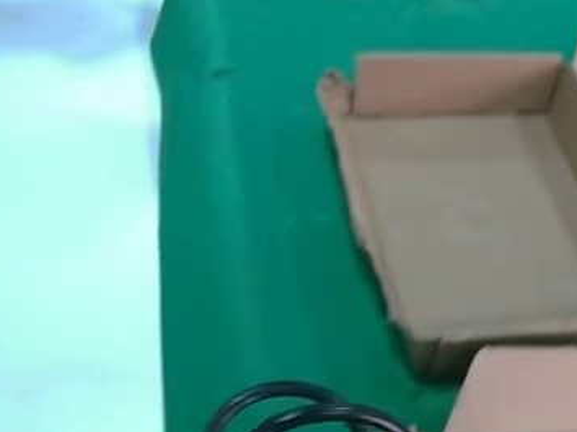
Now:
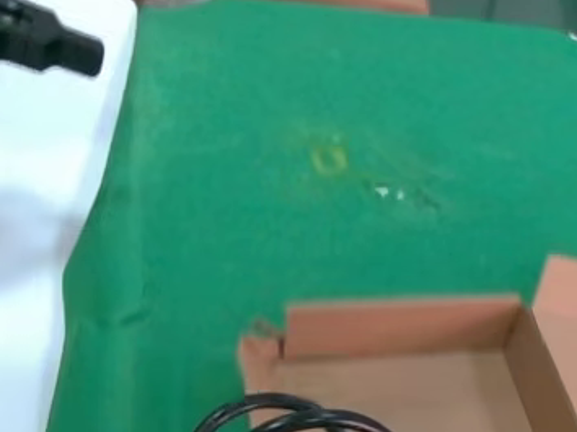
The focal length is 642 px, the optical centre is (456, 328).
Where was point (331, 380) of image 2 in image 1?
[397, 133]
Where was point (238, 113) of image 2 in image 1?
out of view
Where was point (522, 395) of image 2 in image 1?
[566, 148]
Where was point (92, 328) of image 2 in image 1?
[185, 86]
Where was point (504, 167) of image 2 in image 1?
out of view
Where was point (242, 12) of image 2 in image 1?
out of view
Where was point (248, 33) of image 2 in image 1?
out of view
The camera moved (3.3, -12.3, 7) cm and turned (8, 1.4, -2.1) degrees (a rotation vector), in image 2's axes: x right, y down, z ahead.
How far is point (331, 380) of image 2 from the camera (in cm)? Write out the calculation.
In image 1: (397, 133)
Lens distortion: small
With the camera's turn undone = (397, 133) rotated by (-8, -1.4, 2.1) degrees = (389, 225)
Shift in y = 225 - 380 = -155 px
Pixels from centre = 225 - 328 = -103 px
Depth = (focal length × move down - pixels from centre × move ahead) / shift = (642 × (-12.3) - (-103) × 7) / (-155) = (-7896.6 - (-721)) / (-155) = -7175.6 / (-155) = 46.3 cm
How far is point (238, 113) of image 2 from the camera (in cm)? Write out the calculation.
In image 1: out of view, so can't triangulate
Estimated depth ≈ 62.1 cm
